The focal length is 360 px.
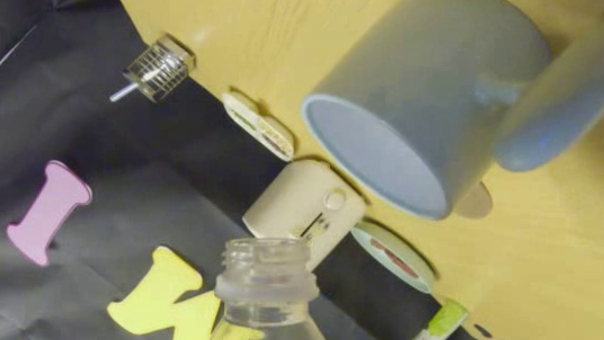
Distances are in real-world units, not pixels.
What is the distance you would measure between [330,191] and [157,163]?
45.5 cm

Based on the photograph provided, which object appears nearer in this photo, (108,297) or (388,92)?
(388,92)

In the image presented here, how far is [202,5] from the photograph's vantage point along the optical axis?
38.0cm

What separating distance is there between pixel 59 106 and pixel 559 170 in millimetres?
944

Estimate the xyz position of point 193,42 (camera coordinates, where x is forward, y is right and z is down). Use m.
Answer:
(0.506, -0.158, -0.230)

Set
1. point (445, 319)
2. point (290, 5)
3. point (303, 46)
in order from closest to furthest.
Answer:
point (290, 5) < point (303, 46) < point (445, 319)

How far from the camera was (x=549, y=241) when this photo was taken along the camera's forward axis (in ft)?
0.834

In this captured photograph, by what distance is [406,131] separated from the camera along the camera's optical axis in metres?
0.102

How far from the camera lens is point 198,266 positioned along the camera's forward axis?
30.54 inches

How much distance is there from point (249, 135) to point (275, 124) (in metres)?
0.278

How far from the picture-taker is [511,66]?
0.107 meters

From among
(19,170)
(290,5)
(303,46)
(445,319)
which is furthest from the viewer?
(19,170)

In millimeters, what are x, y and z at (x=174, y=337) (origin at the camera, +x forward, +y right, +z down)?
(773, -318, 472)

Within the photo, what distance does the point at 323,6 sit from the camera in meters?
0.241

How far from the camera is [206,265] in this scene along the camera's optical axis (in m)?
0.777

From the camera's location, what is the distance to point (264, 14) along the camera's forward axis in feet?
1.039

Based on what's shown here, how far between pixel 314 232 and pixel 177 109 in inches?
18.80

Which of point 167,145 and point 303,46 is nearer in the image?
point 303,46

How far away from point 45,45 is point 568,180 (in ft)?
3.463

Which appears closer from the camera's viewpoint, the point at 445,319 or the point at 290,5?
the point at 290,5

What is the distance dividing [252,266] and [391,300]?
81.2cm

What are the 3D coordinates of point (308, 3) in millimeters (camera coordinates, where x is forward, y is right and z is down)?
(253, 8, -149)

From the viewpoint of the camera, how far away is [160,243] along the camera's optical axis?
2.515 feet
